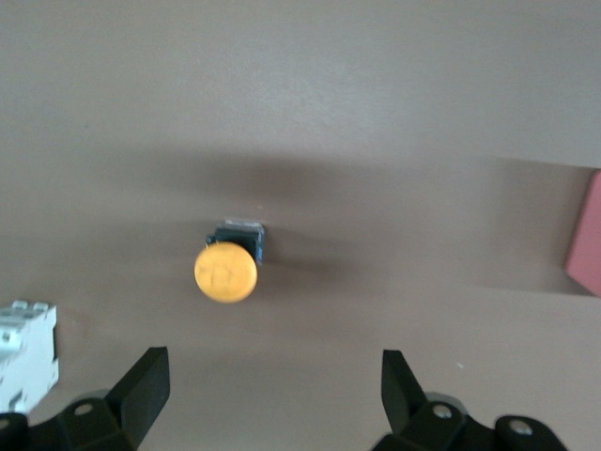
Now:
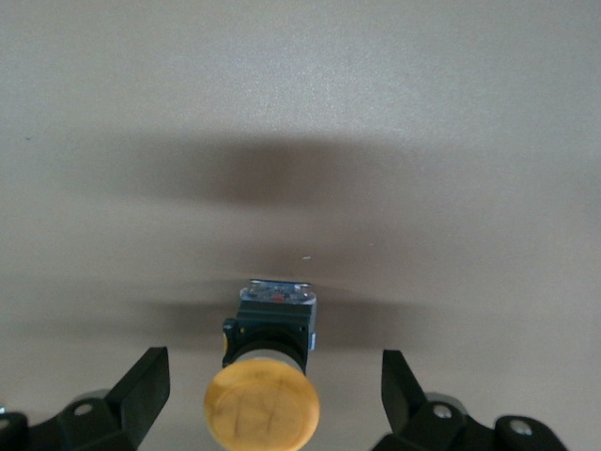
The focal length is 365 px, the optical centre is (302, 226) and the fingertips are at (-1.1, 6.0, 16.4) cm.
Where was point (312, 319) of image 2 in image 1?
[259, 239]
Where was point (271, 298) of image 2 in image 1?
[236, 228]
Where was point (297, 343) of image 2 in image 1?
[249, 247]
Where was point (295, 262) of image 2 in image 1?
[252, 210]
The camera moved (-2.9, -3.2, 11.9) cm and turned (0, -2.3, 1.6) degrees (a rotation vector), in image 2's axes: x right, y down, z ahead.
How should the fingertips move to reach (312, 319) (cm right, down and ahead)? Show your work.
Match in image 1: (259, 239)
Lens distortion: small
With the camera's turn undone = (259, 239) rotated by (0, 2.3, -1.6) degrees = (274, 240)
Shift in y = 240 - 319 = -79 px
Pixels from centre = 240 - 226 = 14 px
Depth = (focal length * move down - pixels from centre * move ahead) / shift = (365 * (-3.2) - 14 * 11.9) / (-79) = (-1168 - 166.6) / (-79) = -1334.6 / (-79) = 16.9 cm
Right of the camera = (x - centre x) * depth / focal length = (312 - 302) * 16.9 / 365 = 0.5 cm
Down from the camera = (y - centre y) * depth / focal length = (319 - 226) * 16.9 / 365 = 4.3 cm
From the fingertips = (right, down, depth) - fingertips = (0.5, 4.3, 16.9) - (-1.1, 6.0, 16.4) = (1.6, -1.7, 0.5) cm
Would the fingertips close on that exact spot? maybe
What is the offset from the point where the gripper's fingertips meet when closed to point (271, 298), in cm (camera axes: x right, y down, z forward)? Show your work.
Match in image 1: (236, 228)
Lens distortion: small
With the camera's turn undone = (236, 228) rotated by (0, 2.3, -1.6) degrees = (251, 230)
Shift in y = 230 - 298 = -68 px
Pixels from centre = 230 - 226 = 4 px
Depth = (focal length * move down - pixels from centre * move ahead) / shift = (365 * (-3.2) - 4 * 11.9) / (-68) = (-1168 - 47.6) / (-68) = -1215.6 / (-68) = 17.9 cm
Right of the camera = (x - centre x) * depth / focal length = (271 - 302) * 17.9 / 365 = -1.5 cm
Down from the camera = (y - centre y) * depth / focal length = (298 - 226) * 17.9 / 365 = 3.5 cm
From the fingertips = (right, down, depth) - fingertips = (-1.5, 3.5, 17.9) - (-1.1, 6.0, 16.4) = (-0.4, -2.5, 1.5) cm
Would the fingertips close on that exact spot? no
